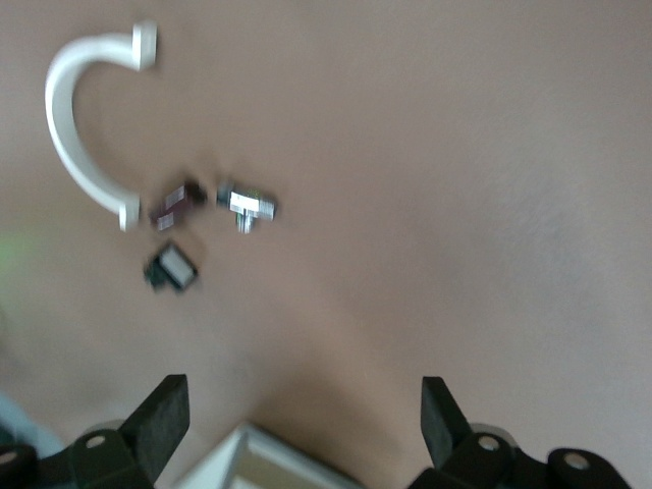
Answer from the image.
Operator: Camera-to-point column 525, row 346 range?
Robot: 17 inches
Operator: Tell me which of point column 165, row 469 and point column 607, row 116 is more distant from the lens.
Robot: point column 165, row 469
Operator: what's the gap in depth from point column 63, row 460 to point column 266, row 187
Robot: 11 inches
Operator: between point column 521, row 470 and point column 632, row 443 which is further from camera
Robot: point column 632, row 443
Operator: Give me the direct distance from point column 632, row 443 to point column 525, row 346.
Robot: 8 inches
